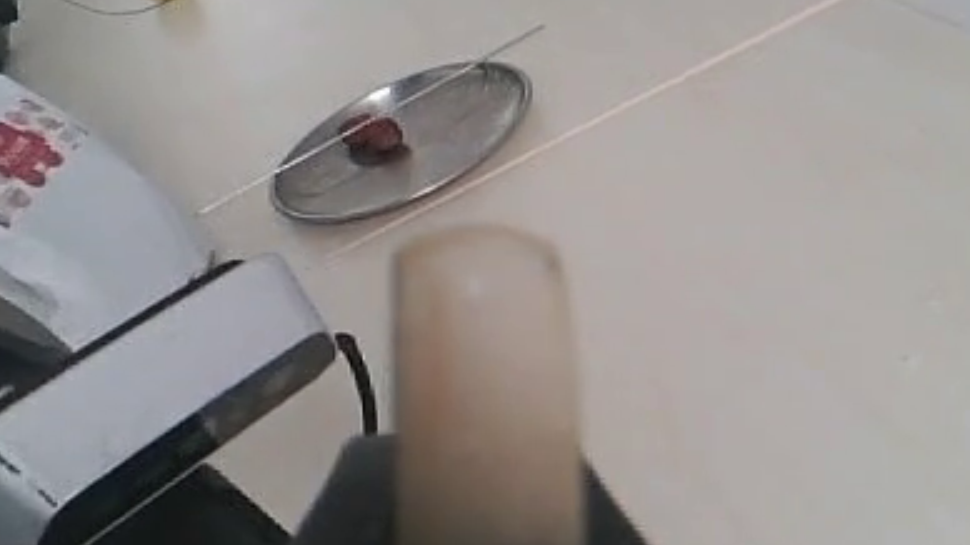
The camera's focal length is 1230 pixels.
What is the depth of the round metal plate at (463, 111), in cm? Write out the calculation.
True size: about 20.2 cm
Edges: (272, 201), (532, 83)
Apparent size = sqrt((532 - 272)^2 + (201 - 83)^2) = 286 px
Distance from the camera = focal length * true size / apparent size = 1230 * 20.2 / 286 = 86.9 cm
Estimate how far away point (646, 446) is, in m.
0.538
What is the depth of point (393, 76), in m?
0.992
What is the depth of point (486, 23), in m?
1.006
